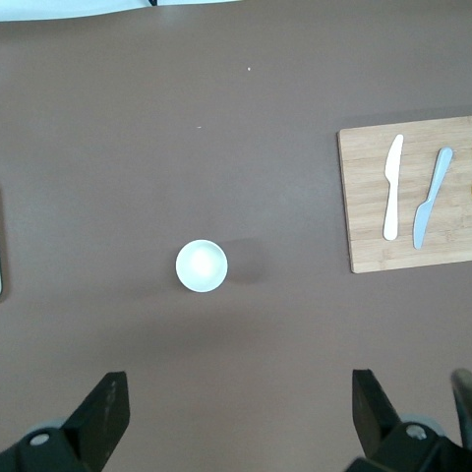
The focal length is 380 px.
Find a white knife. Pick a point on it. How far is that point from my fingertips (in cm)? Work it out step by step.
Where the fingertips would meet: at (239, 376), depth ≈ 16.4 cm
White knife: at (392, 166), depth ≈ 61.9 cm
Ahead = object depth − fingertip depth = 61.9 − 16.4 = 45.5 cm
Right of the fingertips ≈ 21.9 cm
Down from the fingertips ≈ -17.5 cm
Straight-line distance = √(ahead² + right² + down²) = √(45.5² + 21.9² + (-17.5)²) = 53.4 cm
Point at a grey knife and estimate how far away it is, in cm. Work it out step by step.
Location: (423, 211)
Edges: (414, 244), (446, 148)
Size in the image = √((446 − 414)² + (244 − 148)²) = 101 px
Actual size ≈ 16.5 cm
Distance = focal length × actual size / size in the image = 380 × 16.5 / 101 = 62.1 cm
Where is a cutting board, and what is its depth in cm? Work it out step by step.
Location: (464, 231)
Edges: (436, 120), (450, 262)
Size in the image = √((450 − 436)² + (262 − 120)²) = 143 px
Actual size ≈ 23.4 cm
Distance = focal length × actual size / size in the image = 380 × 23.4 / 143 = 62.2 cm
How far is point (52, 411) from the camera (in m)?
0.640
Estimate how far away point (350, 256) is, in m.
0.636
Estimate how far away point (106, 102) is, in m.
0.627
